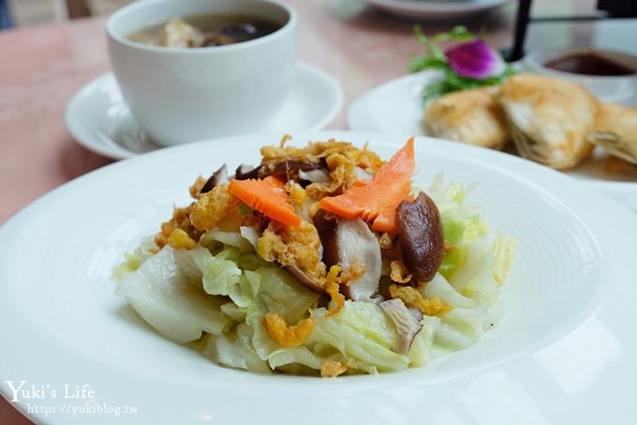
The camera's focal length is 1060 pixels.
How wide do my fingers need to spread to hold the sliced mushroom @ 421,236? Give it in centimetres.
1.7 centimetres

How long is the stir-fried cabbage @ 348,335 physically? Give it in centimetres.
14.6 centimetres

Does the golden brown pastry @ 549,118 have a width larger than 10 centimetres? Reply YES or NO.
NO

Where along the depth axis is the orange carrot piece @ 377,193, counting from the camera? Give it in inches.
17.0 inches

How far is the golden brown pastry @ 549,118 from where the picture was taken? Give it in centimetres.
61.9 centimetres

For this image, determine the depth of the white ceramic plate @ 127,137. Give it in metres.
0.633 metres

